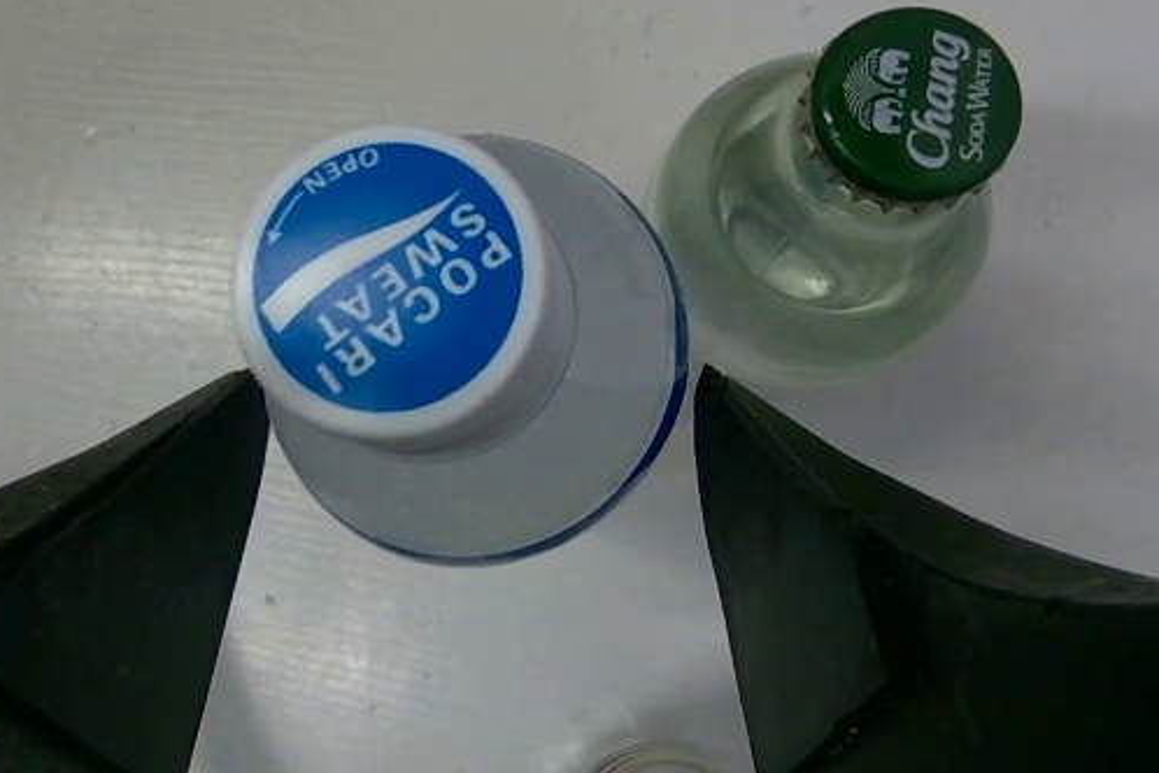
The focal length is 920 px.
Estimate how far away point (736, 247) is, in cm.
16.2
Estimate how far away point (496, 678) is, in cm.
27.0
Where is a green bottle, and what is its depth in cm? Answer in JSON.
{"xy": [822, 201], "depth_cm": 13.3}
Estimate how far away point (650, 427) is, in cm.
12.0
